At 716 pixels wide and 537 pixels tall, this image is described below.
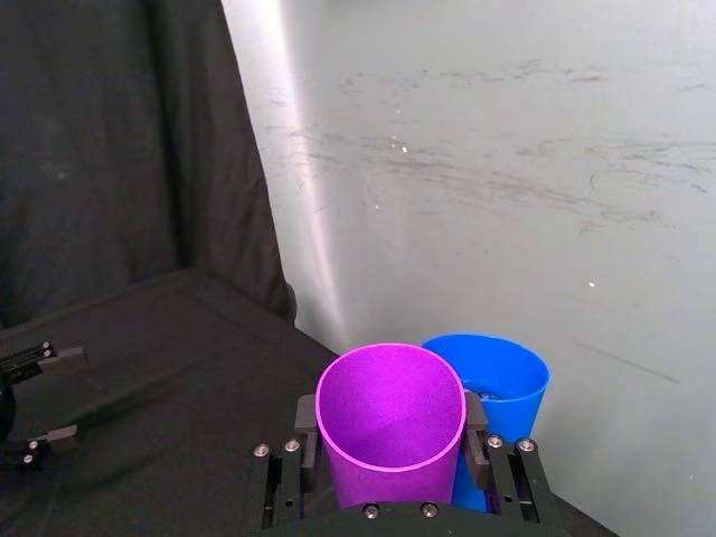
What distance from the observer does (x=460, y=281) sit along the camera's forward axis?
0.725 metres

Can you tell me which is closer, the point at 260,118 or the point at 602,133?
the point at 602,133

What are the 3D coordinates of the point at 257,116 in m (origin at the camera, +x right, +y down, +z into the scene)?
(-0.199, -0.306, 0.881)

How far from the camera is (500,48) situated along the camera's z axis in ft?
1.735

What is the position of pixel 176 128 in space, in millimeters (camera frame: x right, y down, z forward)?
(-334, -261, 810)

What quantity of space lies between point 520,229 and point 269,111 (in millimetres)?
560

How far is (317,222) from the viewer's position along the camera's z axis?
103.6 cm

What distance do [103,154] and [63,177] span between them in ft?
0.229

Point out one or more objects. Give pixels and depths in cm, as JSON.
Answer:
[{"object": "purple cup", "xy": [391, 408], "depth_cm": 17.7}]

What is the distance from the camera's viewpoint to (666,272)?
469mm

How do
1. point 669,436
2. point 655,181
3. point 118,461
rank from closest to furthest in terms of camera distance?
point 118,461 → point 655,181 → point 669,436

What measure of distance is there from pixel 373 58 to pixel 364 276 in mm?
436

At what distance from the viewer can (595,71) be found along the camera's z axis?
45.6cm

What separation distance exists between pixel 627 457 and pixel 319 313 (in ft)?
2.455

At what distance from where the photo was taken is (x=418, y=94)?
2.152 ft

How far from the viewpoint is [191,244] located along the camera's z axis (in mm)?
876

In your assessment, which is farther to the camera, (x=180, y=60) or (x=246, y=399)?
(x=180, y=60)

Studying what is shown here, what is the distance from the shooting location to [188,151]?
83.6 centimetres
